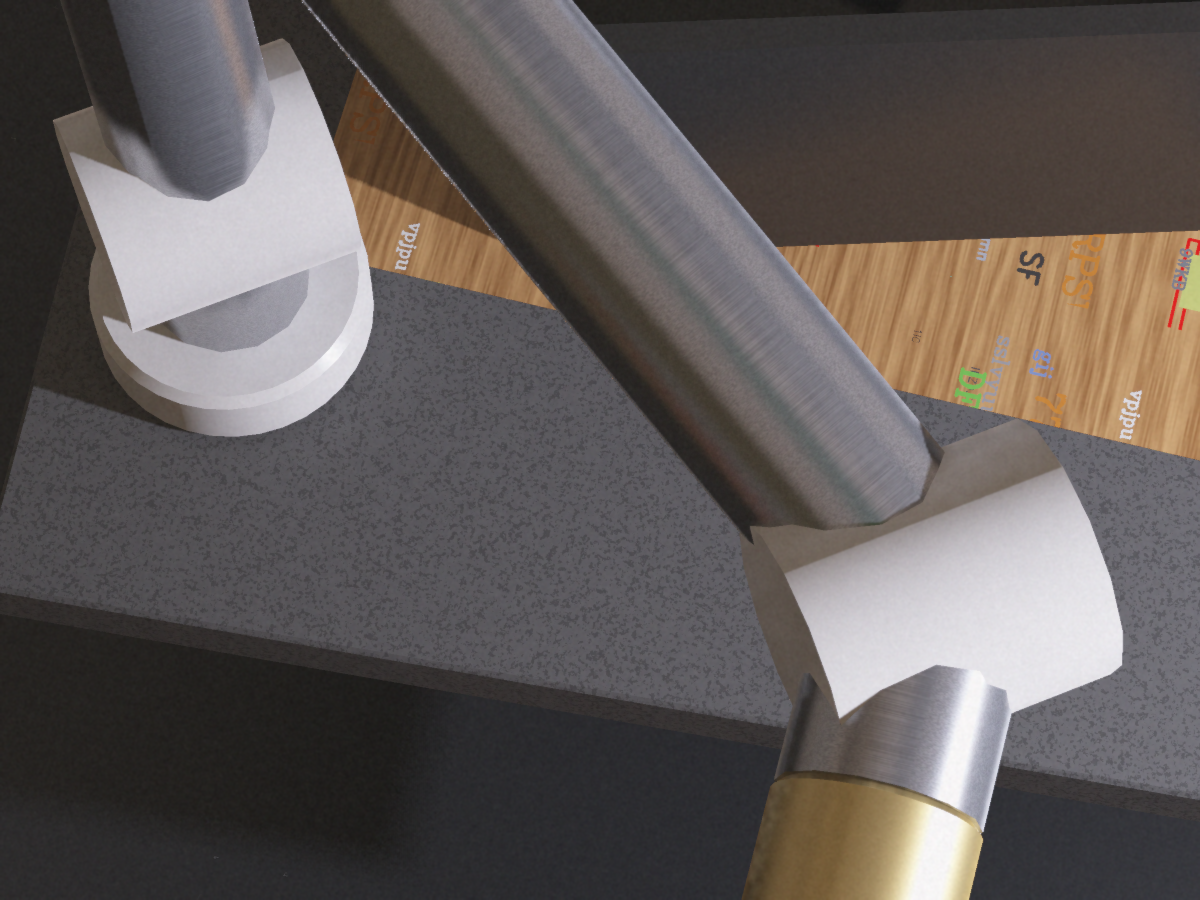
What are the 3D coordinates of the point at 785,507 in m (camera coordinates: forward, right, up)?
(1.261, 0.058, -0.018)

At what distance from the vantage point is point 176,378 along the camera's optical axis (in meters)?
1.625

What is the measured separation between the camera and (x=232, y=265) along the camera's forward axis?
5.060 feet

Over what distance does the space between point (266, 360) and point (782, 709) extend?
0.251m

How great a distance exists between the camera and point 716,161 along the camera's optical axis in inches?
63.45

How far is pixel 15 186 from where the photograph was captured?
2381 mm

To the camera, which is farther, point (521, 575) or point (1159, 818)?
point (1159, 818)

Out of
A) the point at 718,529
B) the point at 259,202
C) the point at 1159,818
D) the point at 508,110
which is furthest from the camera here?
the point at 1159,818

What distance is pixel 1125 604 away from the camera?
1.619 m

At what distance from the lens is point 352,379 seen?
1.663 metres

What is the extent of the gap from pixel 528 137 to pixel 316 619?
1.342ft

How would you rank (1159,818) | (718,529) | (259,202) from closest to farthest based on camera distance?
(259,202)
(718,529)
(1159,818)

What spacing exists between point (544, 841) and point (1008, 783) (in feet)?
2.098

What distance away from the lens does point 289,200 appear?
153.4cm

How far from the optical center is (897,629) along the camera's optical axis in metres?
1.243

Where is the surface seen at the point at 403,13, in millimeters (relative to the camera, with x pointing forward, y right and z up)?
(1260, -61, 136)

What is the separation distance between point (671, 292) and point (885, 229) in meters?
0.429

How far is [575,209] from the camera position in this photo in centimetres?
125.8

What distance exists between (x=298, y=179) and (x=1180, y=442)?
383 millimetres

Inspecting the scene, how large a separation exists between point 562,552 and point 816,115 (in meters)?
0.206

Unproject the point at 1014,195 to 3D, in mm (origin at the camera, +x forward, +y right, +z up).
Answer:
(1649, 170, 104)

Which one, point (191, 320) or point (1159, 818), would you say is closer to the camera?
point (191, 320)

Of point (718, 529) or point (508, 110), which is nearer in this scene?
point (508, 110)
